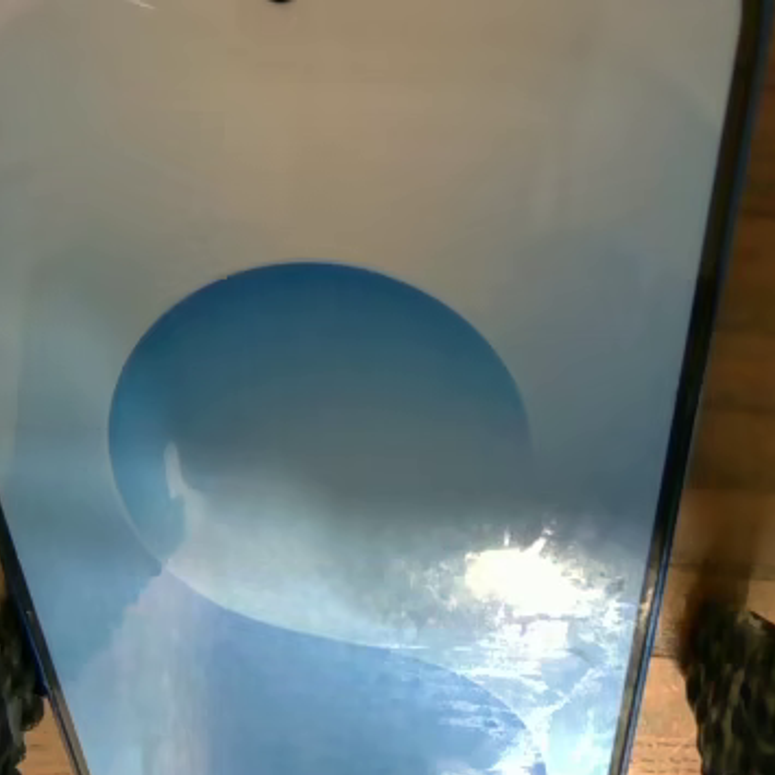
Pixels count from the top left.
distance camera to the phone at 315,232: 7.0 cm.
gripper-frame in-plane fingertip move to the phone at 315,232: 0.5 cm to the left, 5.6 cm up.
